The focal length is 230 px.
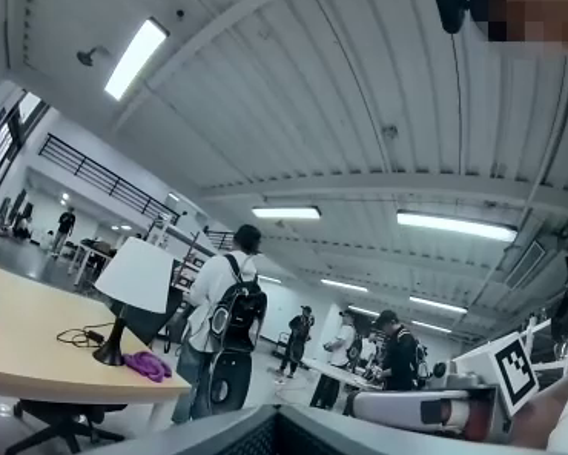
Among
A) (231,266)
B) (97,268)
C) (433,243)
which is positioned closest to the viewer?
(231,266)

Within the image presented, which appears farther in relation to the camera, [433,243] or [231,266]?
[433,243]

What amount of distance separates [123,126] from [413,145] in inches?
148.79

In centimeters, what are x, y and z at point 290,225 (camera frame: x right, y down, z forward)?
(12.9, -4.7, 440.9)

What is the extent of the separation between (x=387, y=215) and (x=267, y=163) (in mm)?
1715

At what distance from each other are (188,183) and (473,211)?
431.5 centimetres

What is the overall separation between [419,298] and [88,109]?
21.403 feet

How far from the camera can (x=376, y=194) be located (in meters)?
2.780

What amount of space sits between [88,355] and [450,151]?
2667 mm

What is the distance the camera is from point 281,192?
127.59 inches

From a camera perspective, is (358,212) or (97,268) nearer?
(358,212)

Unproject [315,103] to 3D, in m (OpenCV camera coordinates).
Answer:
(0.278, -1.112, 2.066)

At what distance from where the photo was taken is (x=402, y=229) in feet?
10.447

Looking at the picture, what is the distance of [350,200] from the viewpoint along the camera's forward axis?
3.091 metres

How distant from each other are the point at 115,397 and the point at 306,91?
232.4cm

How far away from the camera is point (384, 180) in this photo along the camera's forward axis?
2.437 metres

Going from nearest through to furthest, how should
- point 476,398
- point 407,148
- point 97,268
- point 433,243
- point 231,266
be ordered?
point 476,398 < point 231,266 < point 407,148 < point 433,243 < point 97,268

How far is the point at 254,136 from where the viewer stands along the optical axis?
8.904 feet

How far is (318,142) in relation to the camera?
8.110ft

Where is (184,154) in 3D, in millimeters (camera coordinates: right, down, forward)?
(-1481, -1163, 3466)

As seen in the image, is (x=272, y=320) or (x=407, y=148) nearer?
(x=407, y=148)

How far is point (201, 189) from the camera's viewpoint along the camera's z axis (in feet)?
14.157

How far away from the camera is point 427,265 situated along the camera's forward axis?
3.467 meters
